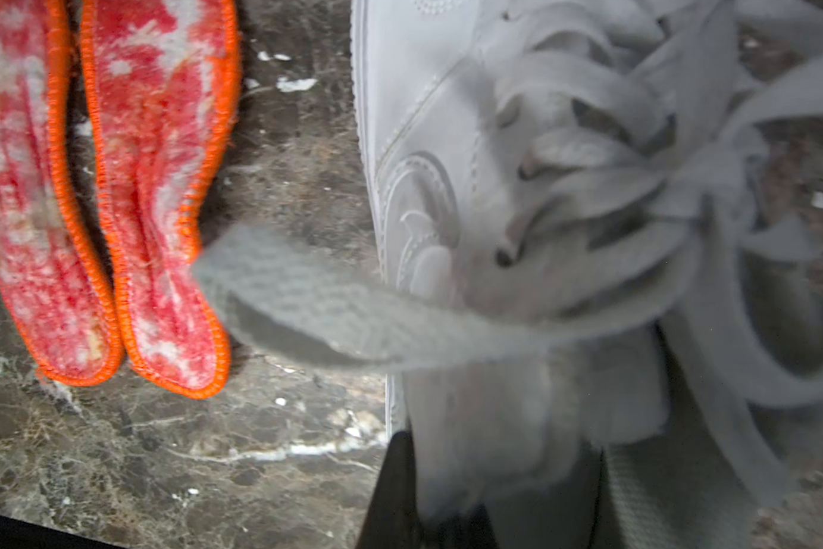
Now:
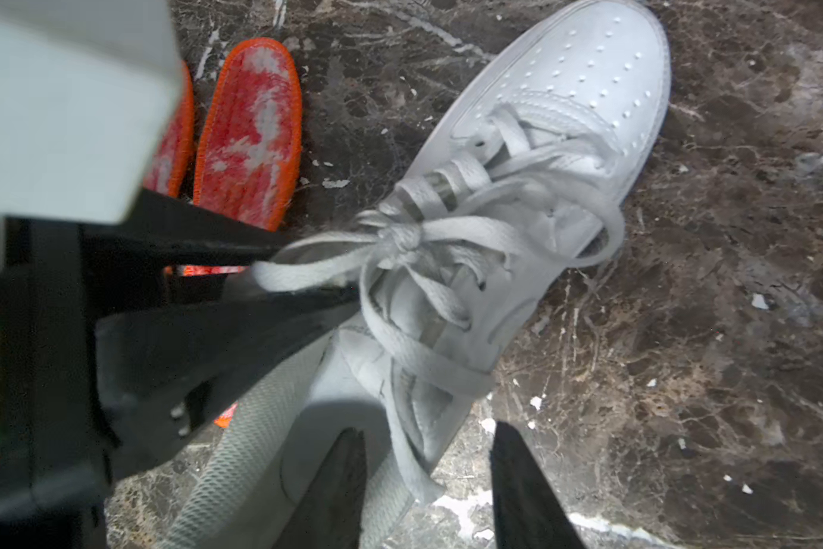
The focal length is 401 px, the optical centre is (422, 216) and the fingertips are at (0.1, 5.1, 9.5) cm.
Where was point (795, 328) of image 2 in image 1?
out of view
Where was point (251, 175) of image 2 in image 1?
[171, 79]
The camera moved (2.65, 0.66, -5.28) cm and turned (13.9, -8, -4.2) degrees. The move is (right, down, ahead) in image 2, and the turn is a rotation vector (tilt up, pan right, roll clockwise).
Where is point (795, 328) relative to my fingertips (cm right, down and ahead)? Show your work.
Match in image 1: out of view, so can't triangulate
Depth ~ 18.6 cm
Right of the camera ~ 17.4 cm
Down from the camera ~ 4.9 cm
Offset = (right, down, depth) - fingertips = (17.4, 4.9, 18.6) - (0.1, 5.1, 9.5) = (17.3, -0.2, 9.1) cm
If I closed now, would that point be between the fingertips? no
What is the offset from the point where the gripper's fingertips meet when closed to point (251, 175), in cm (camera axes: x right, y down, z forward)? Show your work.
Match in image 1: (171, 79)
Lens distortion: small
Corrected for the turn = (171, 79) rotated by (-13.9, 8, 4.2) degrees = (260, 173)
Parallax in x = 260 - 251 = 9 px, too small to triangulate
Depth ~ 26.1 cm
Right of the camera ~ -11.2 cm
Down from the camera ~ -2.5 cm
Offset = (right, down, depth) - fingertips = (-11.2, -2.5, 26.1) - (0.1, 5.1, 9.5) = (-11.3, -7.6, 16.6) cm
If I closed now, would that point be between the fingertips? no
